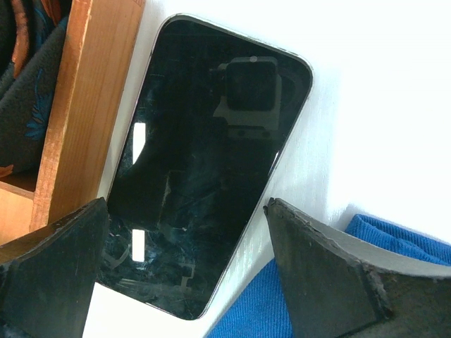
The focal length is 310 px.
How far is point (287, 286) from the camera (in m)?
0.120
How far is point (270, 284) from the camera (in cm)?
14.8
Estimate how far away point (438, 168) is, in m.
0.139
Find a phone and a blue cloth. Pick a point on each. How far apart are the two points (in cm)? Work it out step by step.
Phone: at (225, 87), depth ≈ 13.6 cm
Blue cloth: at (256, 316), depth ≈ 15.2 cm
Difference across the image ≈ 11.2 cm
Depth difference = 15.2 − 13.6 = 1.6 cm
Distance = √(difference across the image² + depth difference²) = √(11.2² + 1.6²) = 11.3 cm
